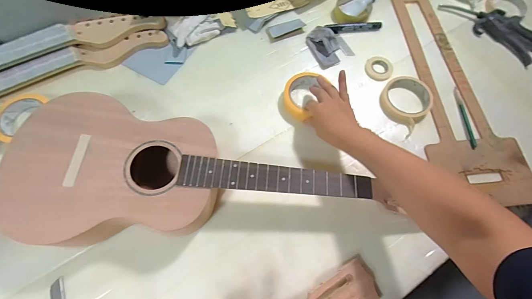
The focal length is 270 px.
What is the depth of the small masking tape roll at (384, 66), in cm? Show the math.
Opposite edges: (364, 68), (393, 68)
True size parallel to the image plane ≈ 6.0 cm
Size in pixels = 393 - 364 = 29 px
Depth = focal length · true size / size in pixels = 270 · 6.0 / 29 = 55.9 cm
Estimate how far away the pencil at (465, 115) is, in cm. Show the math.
Opposite edges: (455, 87), (475, 148)
True size parallel to the image plane ≈ 12.5 cm
Size in pixels = √((475 - 455)² + (148 - 87)²) = 64 px
Depth = focal length · true size / size in pixels = 270 · 12.5 / 64 = 52.7 cm
